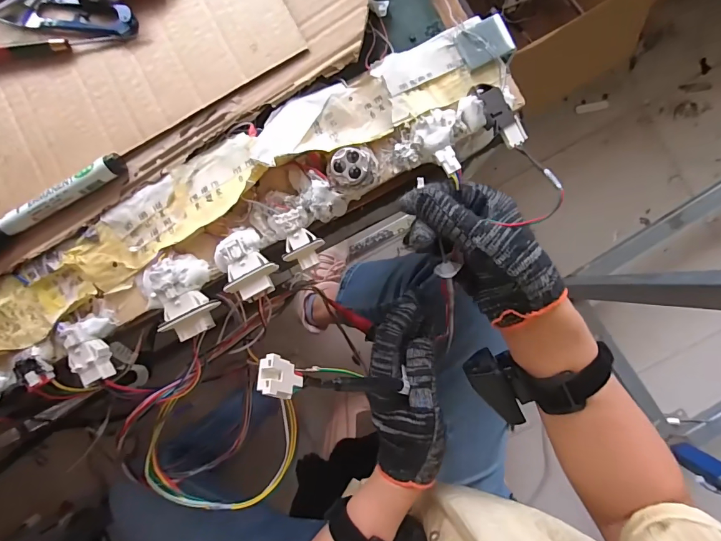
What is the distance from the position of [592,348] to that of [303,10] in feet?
1.121

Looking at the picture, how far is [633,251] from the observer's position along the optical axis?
0.888m

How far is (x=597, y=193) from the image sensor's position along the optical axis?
1067mm

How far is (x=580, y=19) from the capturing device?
894 mm

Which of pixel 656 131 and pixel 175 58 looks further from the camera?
pixel 656 131

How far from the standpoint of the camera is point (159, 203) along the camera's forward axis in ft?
0.981

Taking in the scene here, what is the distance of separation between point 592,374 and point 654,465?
0.090m

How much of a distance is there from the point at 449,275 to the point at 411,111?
0.416ft

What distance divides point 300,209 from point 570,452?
0.298 meters

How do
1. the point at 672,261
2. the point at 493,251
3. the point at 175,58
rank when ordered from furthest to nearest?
the point at 672,261
the point at 175,58
the point at 493,251

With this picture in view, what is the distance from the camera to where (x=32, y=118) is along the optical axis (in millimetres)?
313

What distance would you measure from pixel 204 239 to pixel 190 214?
0.021 meters

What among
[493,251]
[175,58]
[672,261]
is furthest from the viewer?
[672,261]

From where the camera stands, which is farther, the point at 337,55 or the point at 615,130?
the point at 615,130

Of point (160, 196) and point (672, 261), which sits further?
point (672, 261)

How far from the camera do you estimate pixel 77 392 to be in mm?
337

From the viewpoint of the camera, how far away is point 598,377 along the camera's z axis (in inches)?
11.80

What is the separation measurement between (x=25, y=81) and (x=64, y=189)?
0.109 meters

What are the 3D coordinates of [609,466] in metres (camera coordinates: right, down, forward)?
(0.193, 0.152, 0.308)

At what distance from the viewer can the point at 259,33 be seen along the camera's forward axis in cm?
29.9

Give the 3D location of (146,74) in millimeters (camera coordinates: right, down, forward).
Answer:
(-171, -156, 306)

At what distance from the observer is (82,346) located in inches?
11.58

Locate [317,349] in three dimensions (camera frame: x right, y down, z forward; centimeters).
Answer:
(-11.9, 21.7, 108.7)
